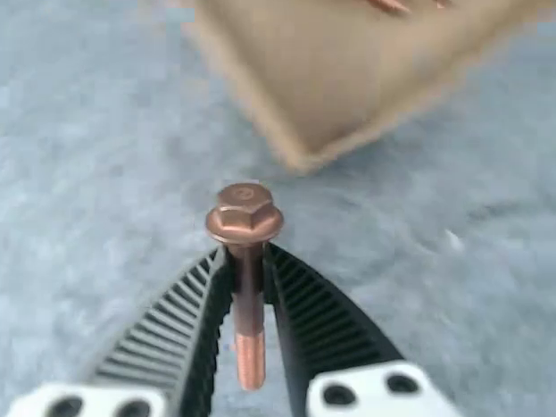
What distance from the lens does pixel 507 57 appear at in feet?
0.610

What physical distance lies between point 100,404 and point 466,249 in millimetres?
166

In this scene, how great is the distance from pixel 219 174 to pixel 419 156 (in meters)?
0.095

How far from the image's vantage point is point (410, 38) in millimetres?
187

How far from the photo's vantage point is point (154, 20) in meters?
0.199

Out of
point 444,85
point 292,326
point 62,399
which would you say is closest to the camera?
point 62,399

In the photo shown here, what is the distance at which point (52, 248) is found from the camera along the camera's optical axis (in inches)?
7.92

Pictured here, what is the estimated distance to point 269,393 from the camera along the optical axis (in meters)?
0.191

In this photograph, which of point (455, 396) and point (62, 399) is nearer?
point (62, 399)

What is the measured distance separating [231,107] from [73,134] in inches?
3.17

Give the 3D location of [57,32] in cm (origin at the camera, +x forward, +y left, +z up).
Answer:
(20.4, 11.1, 8.9)

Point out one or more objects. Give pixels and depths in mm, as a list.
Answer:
- bolt (247, 222): 109 mm

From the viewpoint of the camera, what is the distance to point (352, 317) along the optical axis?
3.82 inches

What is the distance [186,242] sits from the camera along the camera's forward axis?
7.70 inches

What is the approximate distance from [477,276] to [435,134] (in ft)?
0.225

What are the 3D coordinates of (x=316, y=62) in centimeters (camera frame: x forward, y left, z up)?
(19.1, -1.8, 6.9)

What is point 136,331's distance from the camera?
92mm
